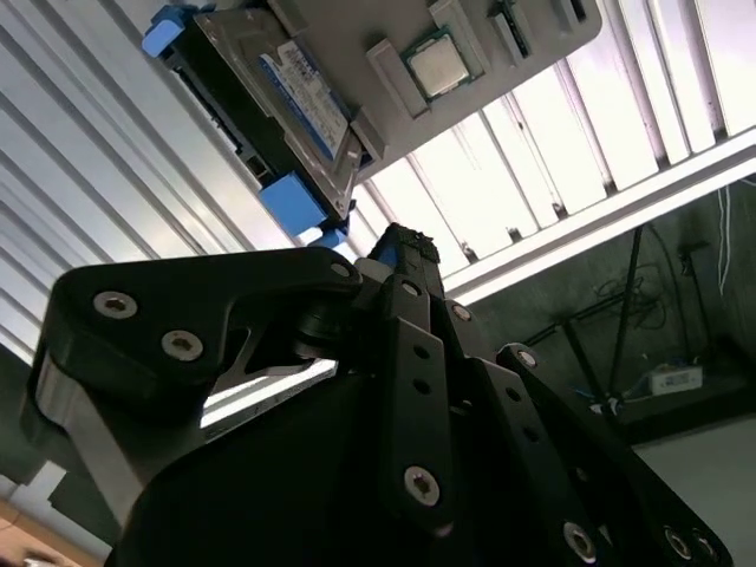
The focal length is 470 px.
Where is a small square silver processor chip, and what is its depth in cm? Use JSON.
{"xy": [440, 70], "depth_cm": 30.9}
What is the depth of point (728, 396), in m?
1.555
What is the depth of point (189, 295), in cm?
8.3
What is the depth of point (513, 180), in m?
0.365
